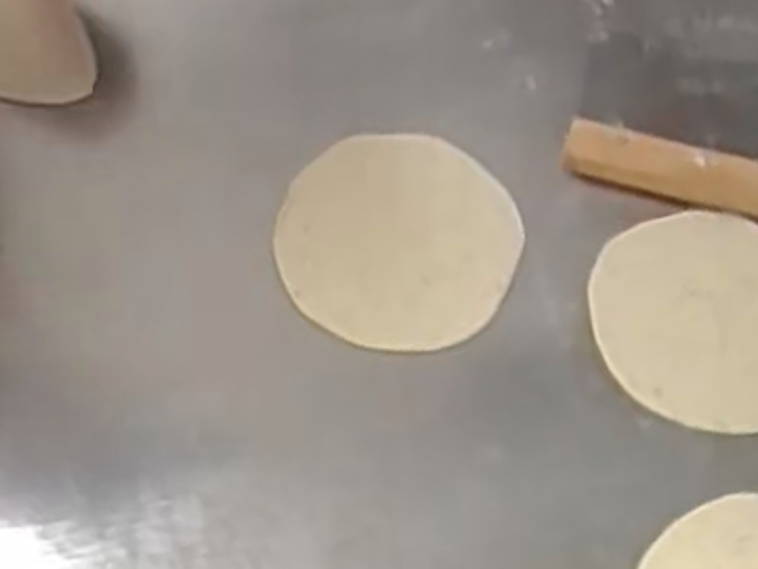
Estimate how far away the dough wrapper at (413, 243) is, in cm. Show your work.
Edges: (271, 243), (524, 243)
Actual size: about 13.8 cm
Size in pixels = 524 - 271 = 253 px
Focal length: about 1250 px
Depth = focal length * actual size / size in pixels = 1250 * 13.8 / 253 = 68.2 cm
